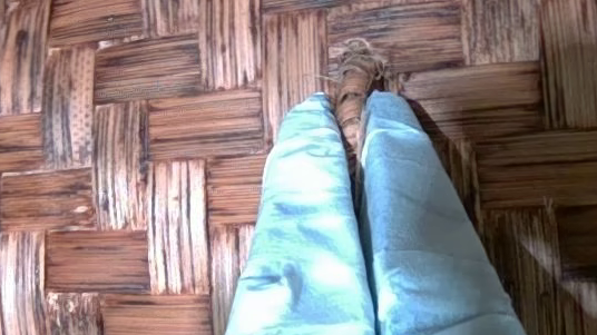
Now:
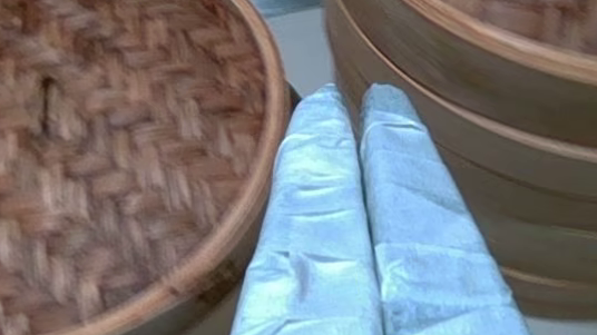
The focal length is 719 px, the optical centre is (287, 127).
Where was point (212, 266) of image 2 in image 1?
out of view
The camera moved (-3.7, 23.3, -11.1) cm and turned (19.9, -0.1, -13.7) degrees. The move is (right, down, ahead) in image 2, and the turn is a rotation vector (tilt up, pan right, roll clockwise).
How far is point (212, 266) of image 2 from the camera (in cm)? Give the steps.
Same point in image 1: out of view, so can't triangulate
Estimated depth ≈ 34.7 cm
